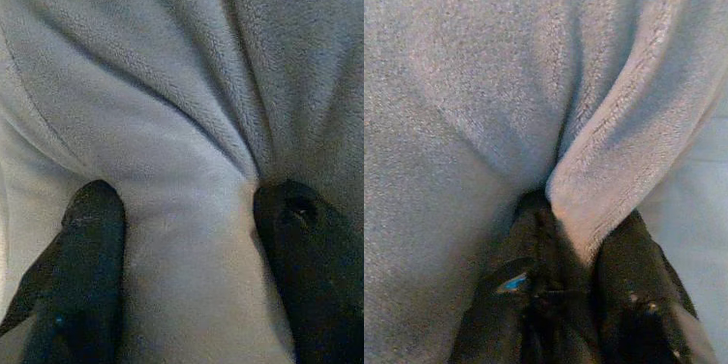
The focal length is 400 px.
the surface at (x=221, y=251) range from camera (centimeters):
7.7
depth to the pillow at (x=189, y=212) (centimeters):
8.0
the surface at (x=14, y=145) camera distance (centimeters):
10.5
the surface at (x=194, y=155) depth from viewpoint (centimeters):
8.5
